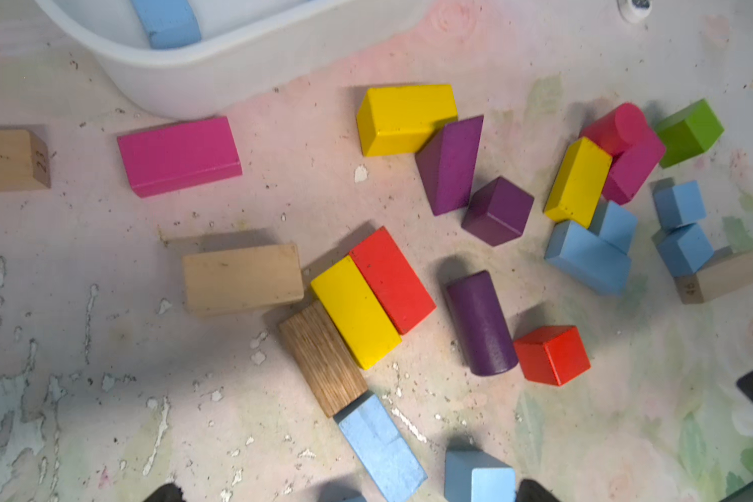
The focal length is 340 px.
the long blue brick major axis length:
6.3 centimeters
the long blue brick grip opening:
2.8 centimeters
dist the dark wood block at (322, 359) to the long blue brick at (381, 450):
6.1 centimeters
